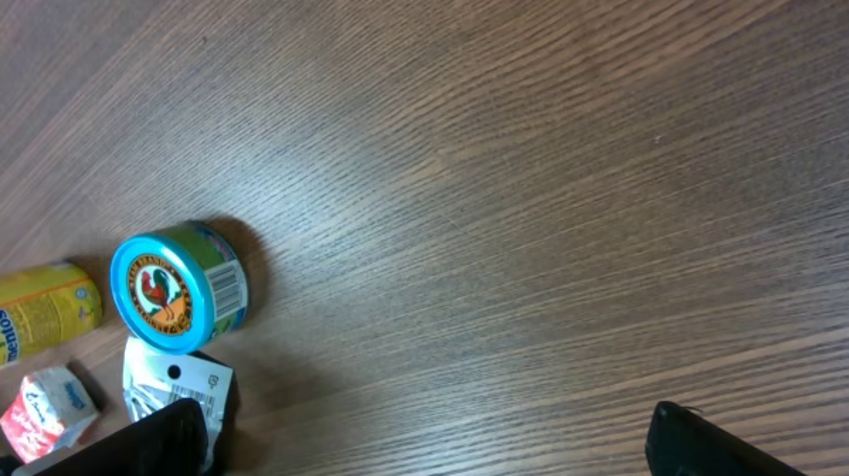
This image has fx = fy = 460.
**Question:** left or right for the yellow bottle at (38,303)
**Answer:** left

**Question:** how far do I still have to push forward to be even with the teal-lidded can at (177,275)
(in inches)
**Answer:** 5.7 inches

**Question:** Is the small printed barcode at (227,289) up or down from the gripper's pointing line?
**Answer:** down

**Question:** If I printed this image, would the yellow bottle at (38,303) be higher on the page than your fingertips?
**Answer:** yes

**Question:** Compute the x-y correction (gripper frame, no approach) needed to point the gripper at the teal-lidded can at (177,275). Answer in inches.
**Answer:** 5.3 inches to the left, 1.6 inches down

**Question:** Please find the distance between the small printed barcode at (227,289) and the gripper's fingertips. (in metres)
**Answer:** 0.196 metres

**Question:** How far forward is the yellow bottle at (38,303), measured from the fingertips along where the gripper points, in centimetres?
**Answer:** 17.4 centimetres

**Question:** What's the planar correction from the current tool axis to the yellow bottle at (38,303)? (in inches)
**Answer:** 9.7 inches to the left, 3.0 inches down

